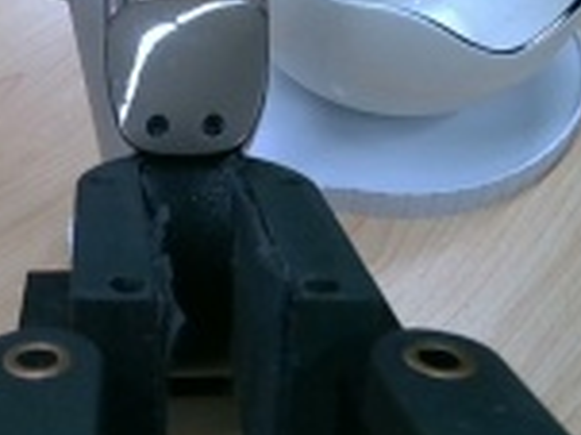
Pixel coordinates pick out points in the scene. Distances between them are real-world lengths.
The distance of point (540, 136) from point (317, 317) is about 12 inches.
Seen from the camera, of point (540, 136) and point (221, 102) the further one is point (540, 136).
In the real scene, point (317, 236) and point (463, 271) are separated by 10 inches, point to point.
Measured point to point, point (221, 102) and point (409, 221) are 9 inches apart.
